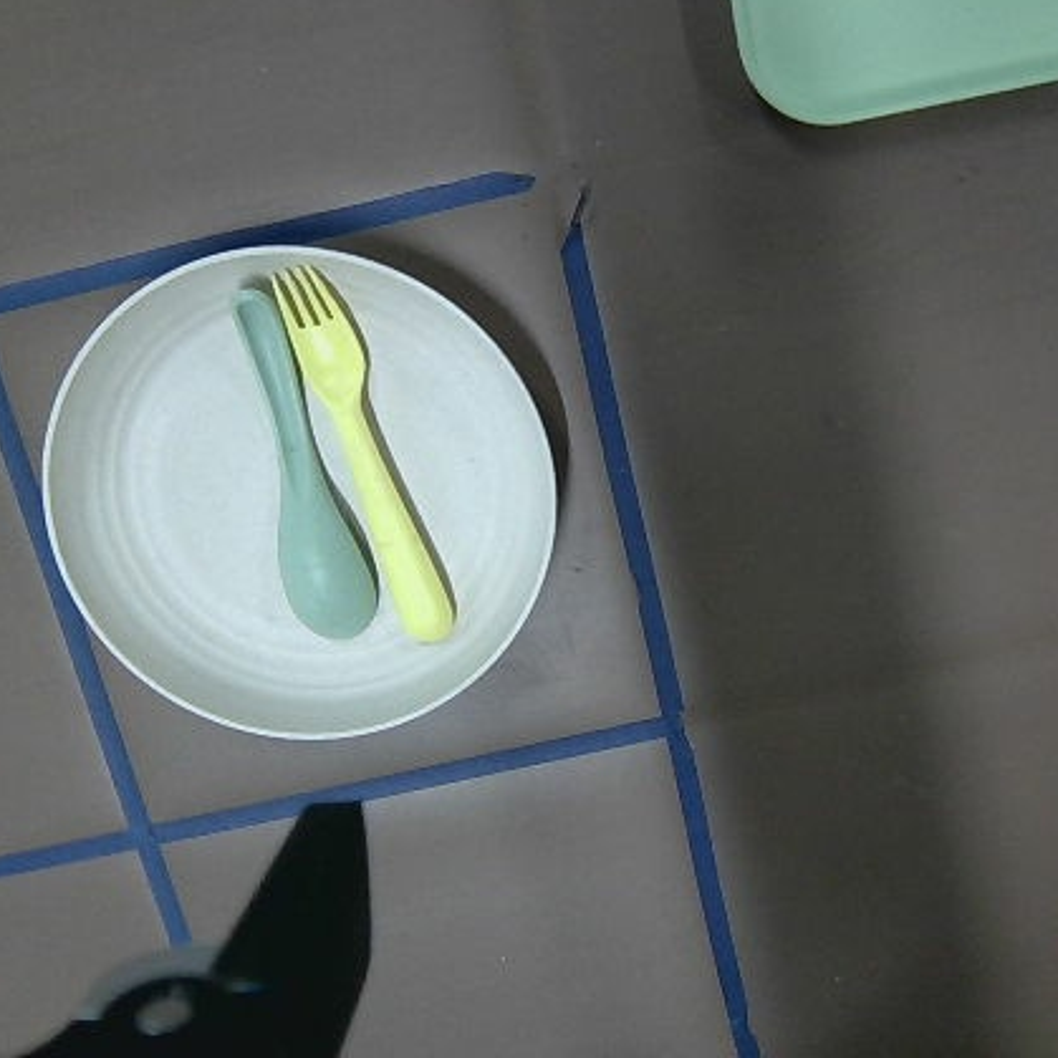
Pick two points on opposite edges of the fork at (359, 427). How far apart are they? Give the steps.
Actual size ≈ 16.2 cm
Opposite edges: (298, 268), (439, 636)
Apparent size = √((439 − 298)² + (636 − 268)²) = 394 px
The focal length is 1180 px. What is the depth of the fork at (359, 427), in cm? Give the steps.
Distance = focal length × actual size ÷ apparent size = 1180 × 16.2 ÷ 394 = 48.5 cm
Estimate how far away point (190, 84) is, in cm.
45.6
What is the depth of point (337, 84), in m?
0.46
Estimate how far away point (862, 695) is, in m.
0.52
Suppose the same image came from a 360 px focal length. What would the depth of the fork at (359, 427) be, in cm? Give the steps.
Distance = focal length × actual size ÷ apparent size = 360 × 16.2 ÷ 394 = 14.8 cm
